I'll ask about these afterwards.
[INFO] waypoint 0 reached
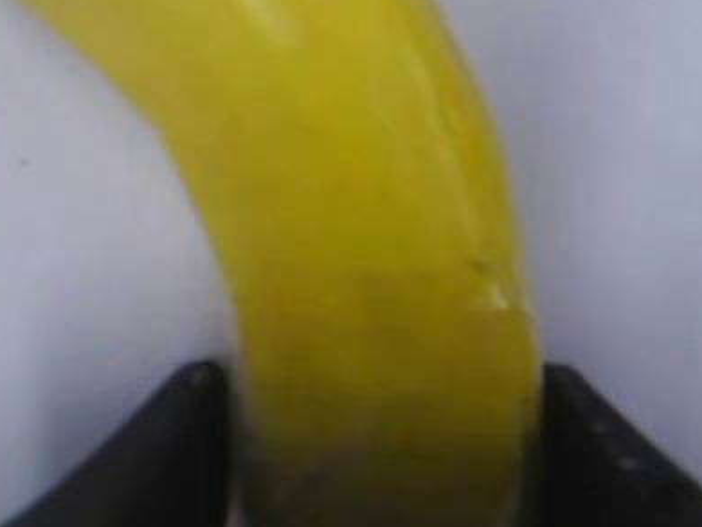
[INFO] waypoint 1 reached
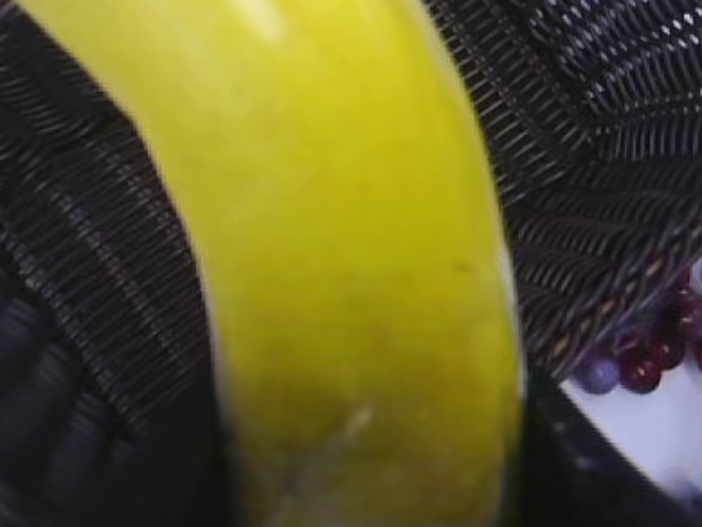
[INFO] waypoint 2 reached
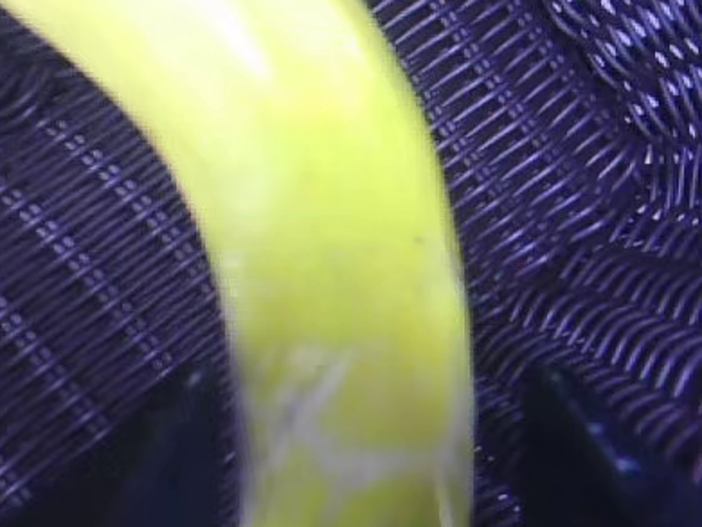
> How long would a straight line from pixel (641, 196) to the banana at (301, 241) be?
19.7 centimeters
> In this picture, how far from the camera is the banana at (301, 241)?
10.6 centimeters
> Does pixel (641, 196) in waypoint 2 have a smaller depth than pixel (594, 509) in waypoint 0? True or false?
False
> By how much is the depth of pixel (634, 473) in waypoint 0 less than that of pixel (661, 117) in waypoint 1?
25.3 centimeters
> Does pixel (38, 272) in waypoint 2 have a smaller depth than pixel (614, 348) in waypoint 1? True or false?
True
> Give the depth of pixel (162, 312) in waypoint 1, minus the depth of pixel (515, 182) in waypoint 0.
22.8 centimeters
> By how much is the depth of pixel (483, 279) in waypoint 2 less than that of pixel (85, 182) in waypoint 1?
6.4 centimeters
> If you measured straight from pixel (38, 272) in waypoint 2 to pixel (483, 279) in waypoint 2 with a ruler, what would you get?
13.3 centimeters
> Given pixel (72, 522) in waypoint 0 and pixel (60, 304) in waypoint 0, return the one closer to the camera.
Pixel (72, 522) in waypoint 0
